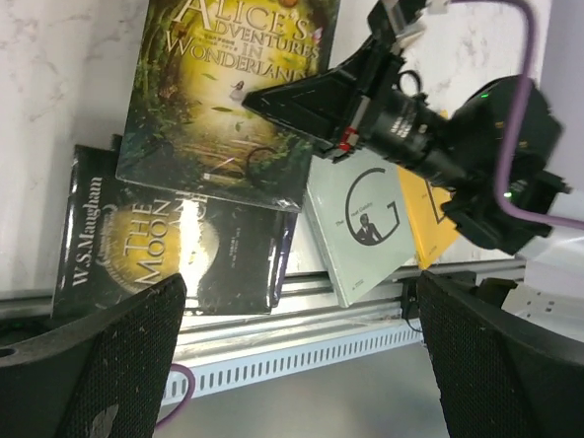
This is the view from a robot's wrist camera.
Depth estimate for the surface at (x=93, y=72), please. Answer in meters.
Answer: Approx. 0.356 meters
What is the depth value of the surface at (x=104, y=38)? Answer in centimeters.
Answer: Approx. 35.8 centimeters
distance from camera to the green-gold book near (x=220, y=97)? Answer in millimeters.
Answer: Approx. 319 millimeters
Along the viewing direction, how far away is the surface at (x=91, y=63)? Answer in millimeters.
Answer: Approx. 355 millimeters
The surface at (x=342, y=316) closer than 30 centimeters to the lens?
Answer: No
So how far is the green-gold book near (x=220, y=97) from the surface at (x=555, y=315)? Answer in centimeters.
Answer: Approx. 46.3 centimeters
